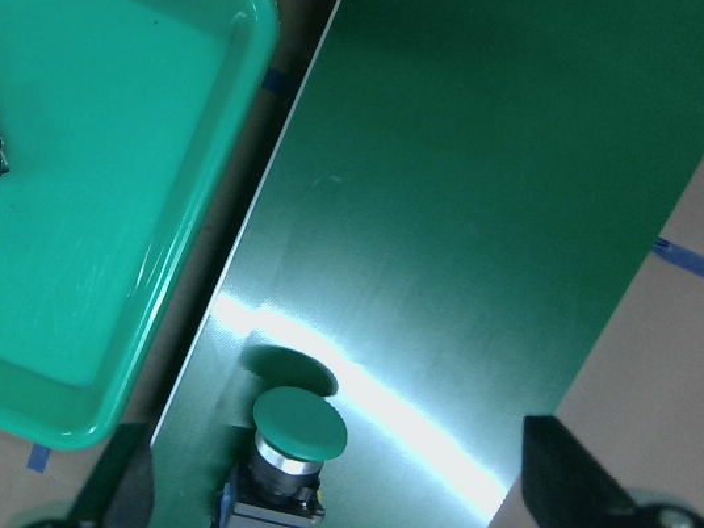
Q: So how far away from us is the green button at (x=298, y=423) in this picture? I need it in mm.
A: Around 243 mm
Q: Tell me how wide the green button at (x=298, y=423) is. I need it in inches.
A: Around 1.5 in
